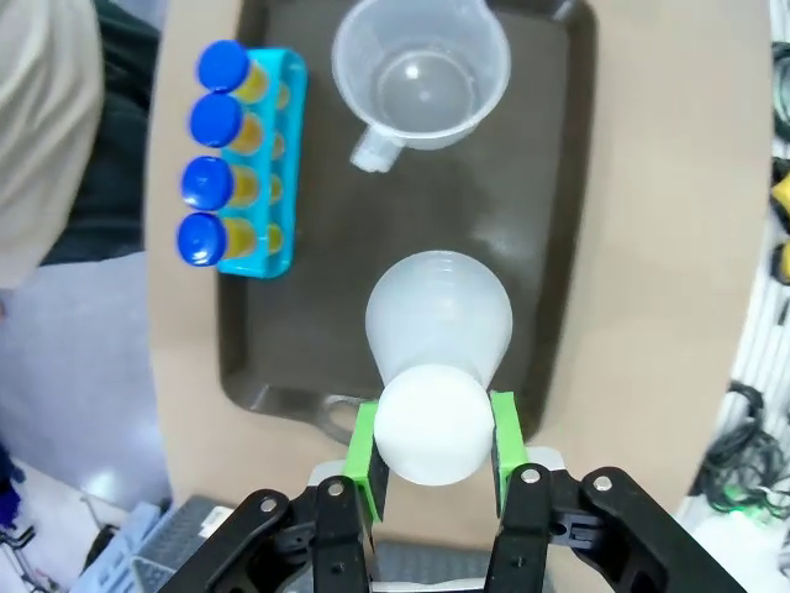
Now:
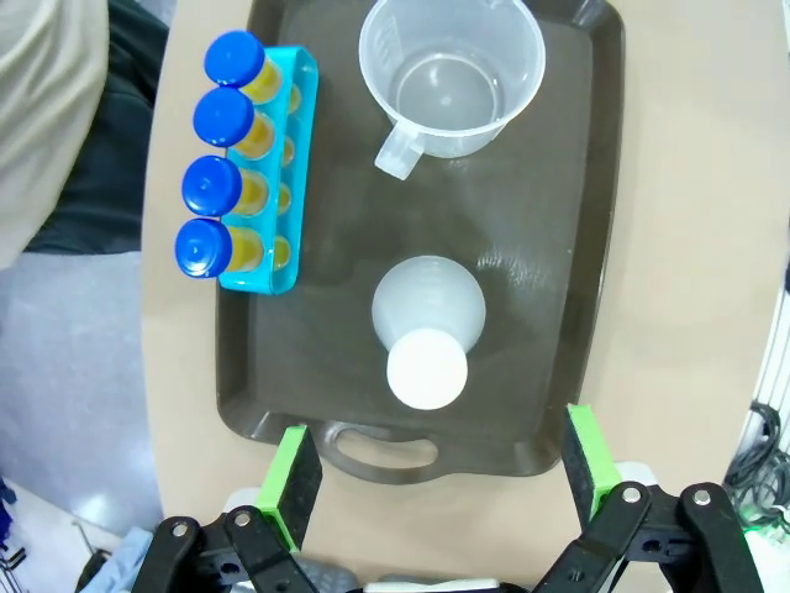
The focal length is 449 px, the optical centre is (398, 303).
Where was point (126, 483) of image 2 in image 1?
[133, 459]
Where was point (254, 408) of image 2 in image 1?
[254, 382]
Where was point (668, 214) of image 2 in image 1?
[643, 200]
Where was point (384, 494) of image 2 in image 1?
hidden
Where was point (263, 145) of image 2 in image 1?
[254, 142]
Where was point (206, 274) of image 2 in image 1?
[206, 263]
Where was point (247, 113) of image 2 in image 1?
[236, 116]
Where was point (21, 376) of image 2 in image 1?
[28, 357]
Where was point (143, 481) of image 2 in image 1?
[150, 456]
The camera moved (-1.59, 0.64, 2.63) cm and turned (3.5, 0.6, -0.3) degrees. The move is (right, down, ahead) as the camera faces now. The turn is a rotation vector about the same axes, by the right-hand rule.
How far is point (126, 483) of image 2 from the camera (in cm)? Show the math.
In image 1: (133, 459)
Lens distortion: too large to triangulate
Depth ≈ 150.4 cm
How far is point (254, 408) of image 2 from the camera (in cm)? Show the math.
In image 1: (254, 382)
Lens distortion: too large to triangulate
Depth ≈ 36.8 cm
